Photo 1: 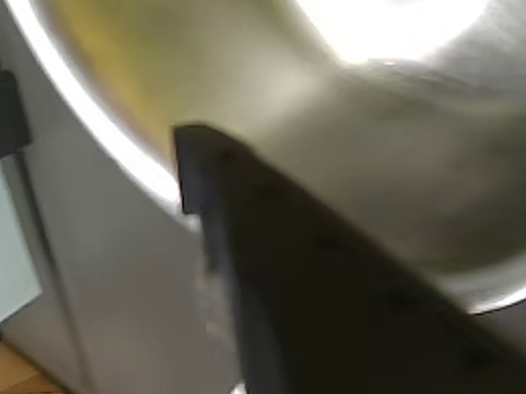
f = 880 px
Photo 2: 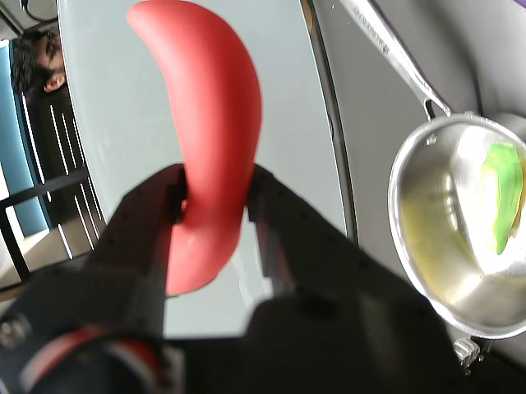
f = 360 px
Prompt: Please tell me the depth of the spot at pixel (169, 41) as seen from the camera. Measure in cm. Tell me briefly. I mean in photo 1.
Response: Around 28.8 cm.

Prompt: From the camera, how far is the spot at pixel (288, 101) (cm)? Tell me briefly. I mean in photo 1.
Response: 29.5 cm, roughly.

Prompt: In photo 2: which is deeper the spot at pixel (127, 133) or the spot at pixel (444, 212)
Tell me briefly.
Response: The spot at pixel (127, 133) lies farther out.

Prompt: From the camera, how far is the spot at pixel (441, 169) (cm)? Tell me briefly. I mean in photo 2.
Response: Looks like 35.0 cm.

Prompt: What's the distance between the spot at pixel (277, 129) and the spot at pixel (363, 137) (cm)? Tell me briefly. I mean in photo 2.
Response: I get 13.6 cm.

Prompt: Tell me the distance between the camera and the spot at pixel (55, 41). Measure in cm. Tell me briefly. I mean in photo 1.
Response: Approximately 27.3 cm.

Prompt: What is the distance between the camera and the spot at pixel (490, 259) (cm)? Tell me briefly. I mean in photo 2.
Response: About 32.4 cm from the camera.

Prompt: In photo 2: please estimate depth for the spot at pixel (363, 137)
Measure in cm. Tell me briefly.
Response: It's 51.1 cm away.

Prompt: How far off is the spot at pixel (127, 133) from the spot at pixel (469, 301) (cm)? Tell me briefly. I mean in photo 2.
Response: Roughly 48.5 cm.

